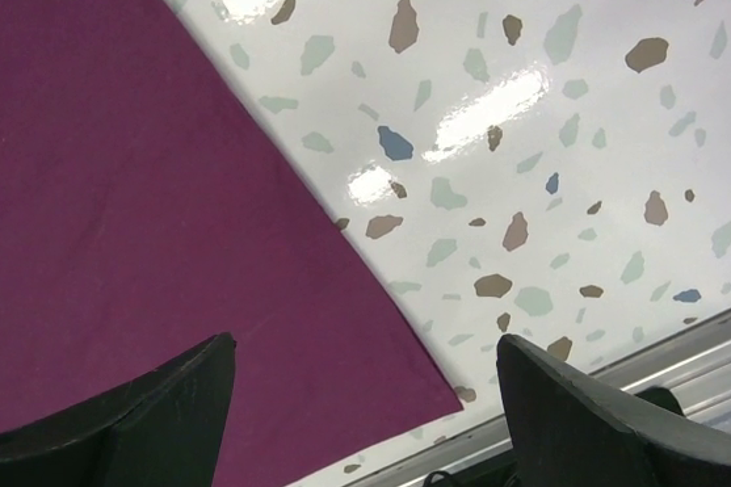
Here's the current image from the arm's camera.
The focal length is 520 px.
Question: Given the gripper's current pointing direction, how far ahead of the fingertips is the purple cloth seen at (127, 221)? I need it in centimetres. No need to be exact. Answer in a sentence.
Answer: Measured along the approach axis, the fingertips are short of the purple cloth seen at (127, 221) by 12 cm.

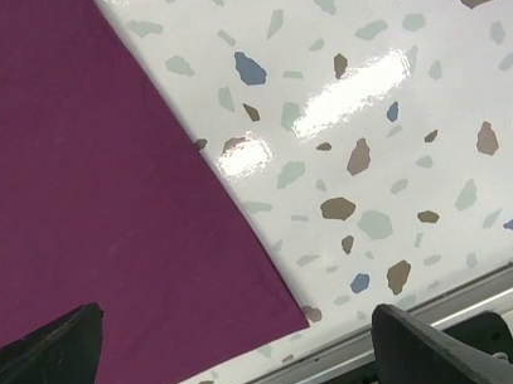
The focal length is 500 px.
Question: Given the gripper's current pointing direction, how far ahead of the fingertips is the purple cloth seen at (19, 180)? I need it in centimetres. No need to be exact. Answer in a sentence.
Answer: Measured along the approach axis, the fingertips are short of the purple cloth seen at (19, 180) by 15 cm.

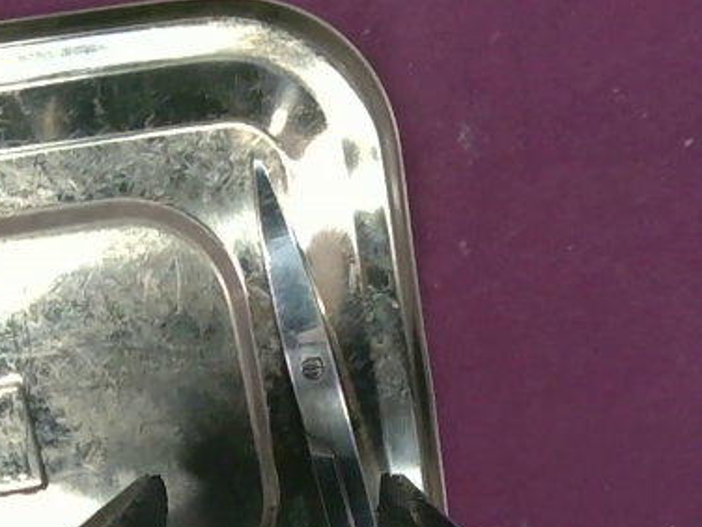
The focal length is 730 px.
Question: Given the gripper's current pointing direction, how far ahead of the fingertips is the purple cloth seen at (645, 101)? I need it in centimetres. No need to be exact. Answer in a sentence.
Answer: Measured along the approach axis, the fingertips are short of the purple cloth seen at (645, 101) by 7 cm.

